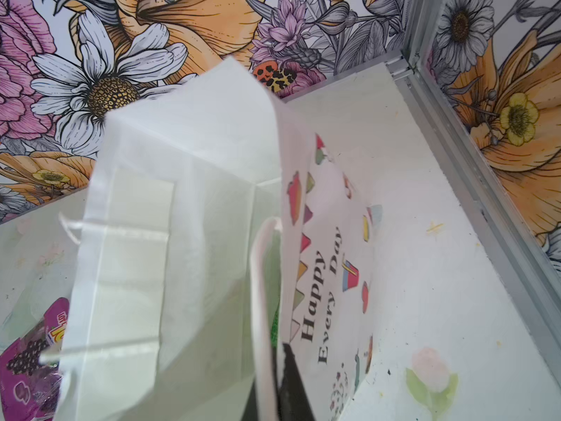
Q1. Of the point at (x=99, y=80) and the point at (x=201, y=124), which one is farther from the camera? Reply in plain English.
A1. The point at (x=99, y=80) is the more distant one.

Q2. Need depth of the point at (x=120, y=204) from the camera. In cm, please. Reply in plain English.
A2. The point at (x=120, y=204) sits about 16.3 cm away.

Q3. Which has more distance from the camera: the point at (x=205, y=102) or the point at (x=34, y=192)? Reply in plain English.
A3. It would be the point at (x=34, y=192).

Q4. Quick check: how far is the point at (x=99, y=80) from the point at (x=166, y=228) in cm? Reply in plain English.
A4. Estimated: 38.7 cm.

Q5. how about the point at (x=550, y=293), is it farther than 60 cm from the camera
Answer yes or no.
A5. no

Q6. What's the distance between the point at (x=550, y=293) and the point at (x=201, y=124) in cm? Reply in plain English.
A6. They're about 47.0 cm apart.

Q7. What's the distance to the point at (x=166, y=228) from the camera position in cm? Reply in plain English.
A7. 17.8 cm.

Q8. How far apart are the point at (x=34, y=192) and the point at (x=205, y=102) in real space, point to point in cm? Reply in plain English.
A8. It's about 73.0 cm.

